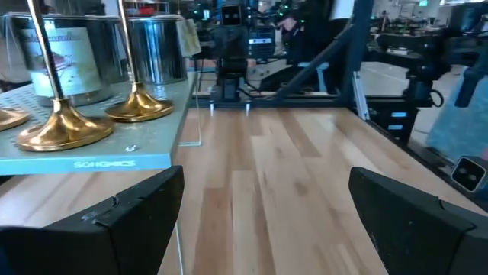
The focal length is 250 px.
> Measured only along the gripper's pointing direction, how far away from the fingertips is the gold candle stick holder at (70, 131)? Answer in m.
About 0.080 m
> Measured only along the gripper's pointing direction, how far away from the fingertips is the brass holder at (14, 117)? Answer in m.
About 0.118 m
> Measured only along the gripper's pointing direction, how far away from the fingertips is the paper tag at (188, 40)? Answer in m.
About 0.313 m
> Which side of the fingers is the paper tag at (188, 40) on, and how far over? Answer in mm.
Left 99 mm
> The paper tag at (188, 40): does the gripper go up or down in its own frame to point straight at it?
Up
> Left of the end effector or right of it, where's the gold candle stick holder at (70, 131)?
Left
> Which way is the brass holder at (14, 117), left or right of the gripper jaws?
Left
